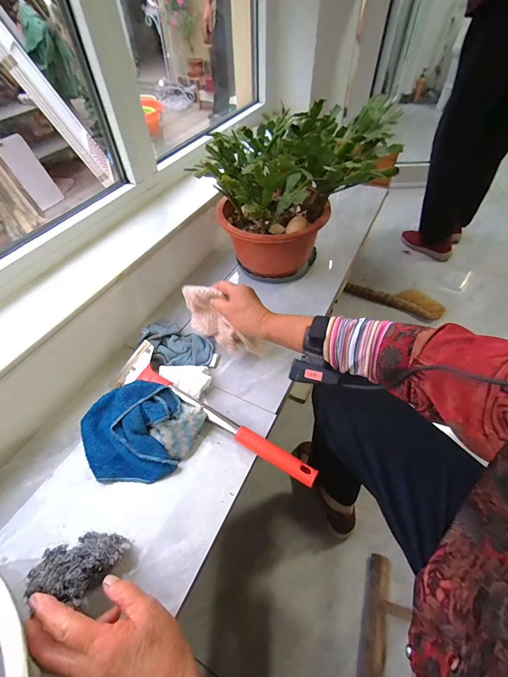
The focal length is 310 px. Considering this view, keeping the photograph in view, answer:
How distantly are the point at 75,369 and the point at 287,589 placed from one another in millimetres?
682

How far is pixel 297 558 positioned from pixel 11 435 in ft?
2.23

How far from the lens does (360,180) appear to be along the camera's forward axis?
469mm

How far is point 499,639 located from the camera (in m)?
0.21

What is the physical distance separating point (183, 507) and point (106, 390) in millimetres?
239

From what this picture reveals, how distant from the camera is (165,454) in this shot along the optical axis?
434 mm

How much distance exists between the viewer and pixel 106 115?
1.826 ft

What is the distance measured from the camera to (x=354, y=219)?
100.2 centimetres

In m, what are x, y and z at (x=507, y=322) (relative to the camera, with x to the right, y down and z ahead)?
(0.899, -0.058, 1.098)

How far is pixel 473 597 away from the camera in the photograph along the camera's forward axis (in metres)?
0.24

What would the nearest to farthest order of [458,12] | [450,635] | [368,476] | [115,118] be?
[450,635] → [368,476] → [115,118] → [458,12]

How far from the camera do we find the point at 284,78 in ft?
3.21

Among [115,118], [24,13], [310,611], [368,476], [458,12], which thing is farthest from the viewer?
[24,13]

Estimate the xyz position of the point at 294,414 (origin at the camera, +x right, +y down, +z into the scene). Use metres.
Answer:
(0.127, 0.238, 0.967)

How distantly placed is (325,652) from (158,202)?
1.05 meters

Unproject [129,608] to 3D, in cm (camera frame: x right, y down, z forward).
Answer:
(-11.9, 25.9, 29.6)

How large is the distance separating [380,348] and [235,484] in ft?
0.87

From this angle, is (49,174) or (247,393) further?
(49,174)

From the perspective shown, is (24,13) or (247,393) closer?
(247,393)

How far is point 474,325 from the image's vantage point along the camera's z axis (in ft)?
3.72

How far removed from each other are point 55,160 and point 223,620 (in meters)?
2.69

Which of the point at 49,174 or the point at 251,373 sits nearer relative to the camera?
the point at 251,373

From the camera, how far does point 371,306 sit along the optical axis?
1.23 meters
